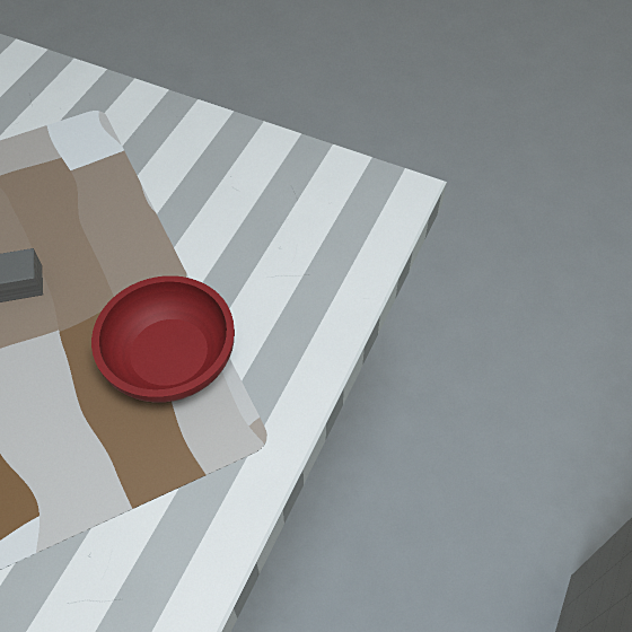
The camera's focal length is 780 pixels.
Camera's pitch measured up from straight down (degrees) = 33
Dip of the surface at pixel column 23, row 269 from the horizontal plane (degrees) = 0
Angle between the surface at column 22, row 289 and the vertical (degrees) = 0
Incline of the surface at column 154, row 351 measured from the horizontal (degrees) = 0
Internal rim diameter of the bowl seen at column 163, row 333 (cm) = 7.5
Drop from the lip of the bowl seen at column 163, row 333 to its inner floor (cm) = 2.1
